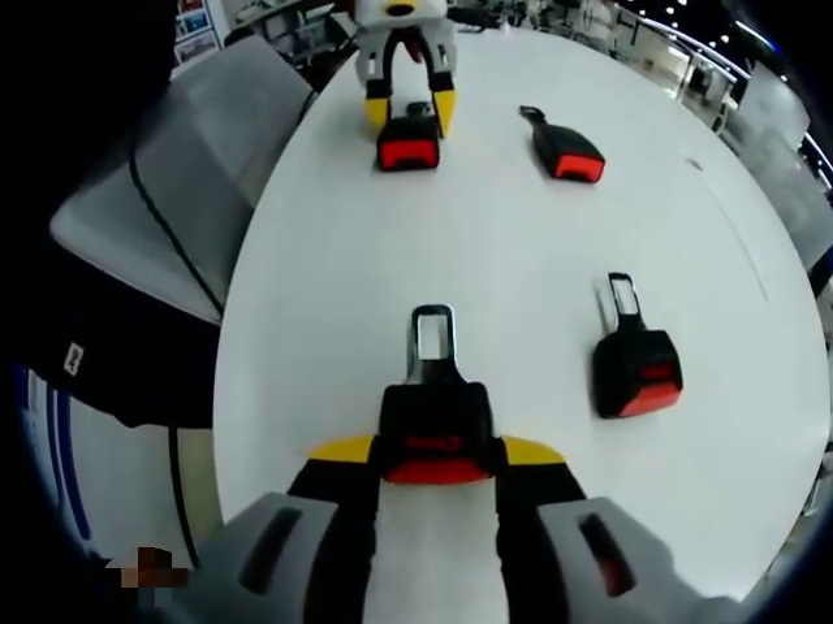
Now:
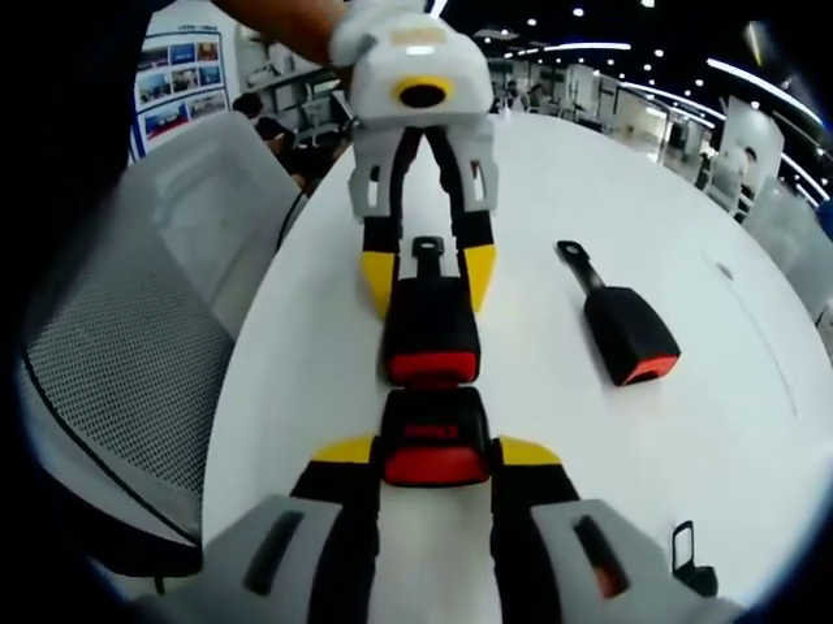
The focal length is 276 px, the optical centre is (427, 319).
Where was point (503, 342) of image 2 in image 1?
[464, 151]
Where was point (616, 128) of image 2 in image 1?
[633, 58]
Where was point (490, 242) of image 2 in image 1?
[451, 88]
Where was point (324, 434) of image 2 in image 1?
[337, 202]
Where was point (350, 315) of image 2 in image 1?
[358, 145]
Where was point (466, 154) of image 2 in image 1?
[434, 41]
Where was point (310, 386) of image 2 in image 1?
[328, 182]
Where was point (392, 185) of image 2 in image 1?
[384, 62]
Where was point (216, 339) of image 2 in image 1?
[240, 204]
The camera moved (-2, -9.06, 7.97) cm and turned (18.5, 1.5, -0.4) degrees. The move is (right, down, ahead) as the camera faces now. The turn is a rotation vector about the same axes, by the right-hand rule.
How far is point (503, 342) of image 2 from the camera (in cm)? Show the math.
Same point in image 1: (464, 151)
Lens distortion: too large to triangulate
Estimated depth ≈ 17.2 cm
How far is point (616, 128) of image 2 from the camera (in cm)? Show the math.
Same point in image 1: (633, 58)
Lens distortion: too large to triangulate
Estimated depth ≈ 344.8 cm
